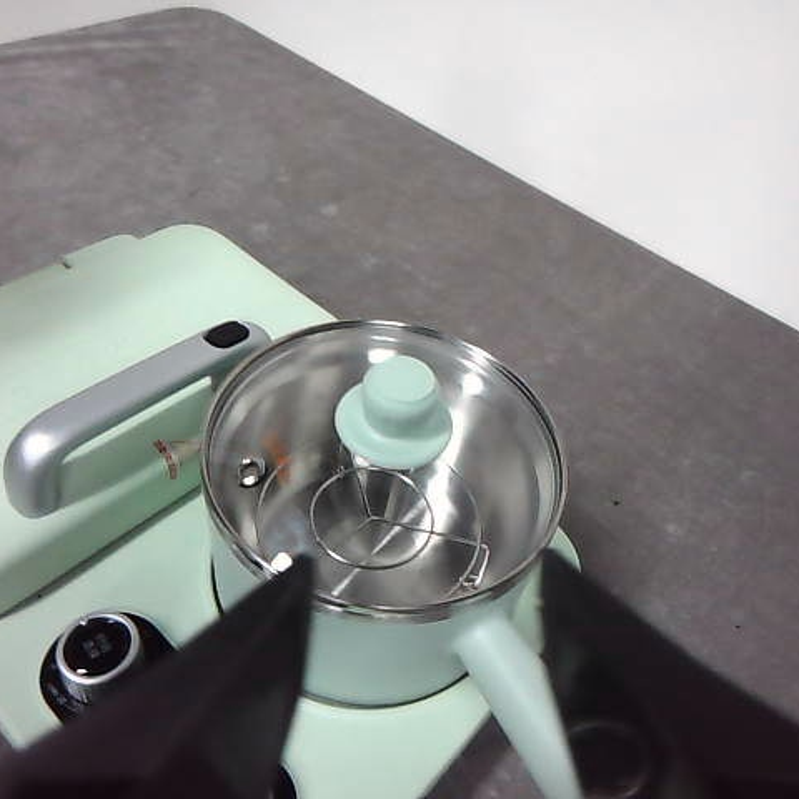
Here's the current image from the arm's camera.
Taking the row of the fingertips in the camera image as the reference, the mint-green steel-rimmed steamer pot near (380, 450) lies above it.
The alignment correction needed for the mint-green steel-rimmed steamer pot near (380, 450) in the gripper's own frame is 18 mm left and 56 mm down.
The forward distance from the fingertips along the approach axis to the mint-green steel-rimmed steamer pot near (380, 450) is 166 mm.
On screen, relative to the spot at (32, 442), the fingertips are lower.
